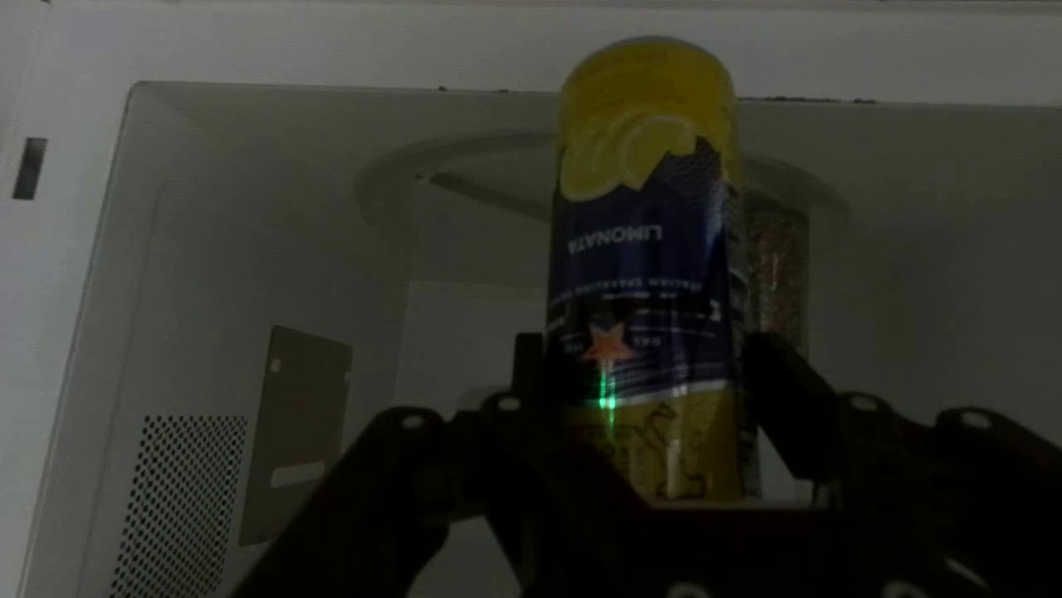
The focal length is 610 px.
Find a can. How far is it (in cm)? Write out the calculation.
Position in the image: (648, 241)
Edge pixels: (549, 275), (740, 268)
Size in the image = √((740 - 549)² + (275 - 268)²) = 191 px
Real size ≈ 4.9 cm
Depth = focal length · real size / size in the image = 610 · 4.9 / 191 = 15.6 cm
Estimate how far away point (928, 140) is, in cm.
21.6
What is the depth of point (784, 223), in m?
0.289
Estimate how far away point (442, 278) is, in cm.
53.5
